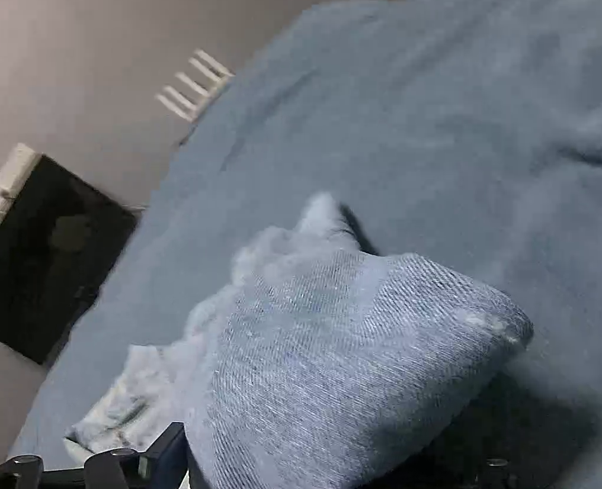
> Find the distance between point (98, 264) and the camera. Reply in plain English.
The camera is 175 centimetres from point (98, 264).
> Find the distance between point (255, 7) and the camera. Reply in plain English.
The camera is 192 centimetres from point (255, 7).
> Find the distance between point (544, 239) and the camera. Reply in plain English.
The camera is 16 centimetres from point (544, 239).
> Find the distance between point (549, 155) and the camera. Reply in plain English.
The camera is 19 centimetres from point (549, 155).
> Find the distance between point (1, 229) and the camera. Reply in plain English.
The camera is 154 centimetres from point (1, 229).
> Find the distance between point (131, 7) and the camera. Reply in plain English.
The camera is 171 centimetres from point (131, 7).
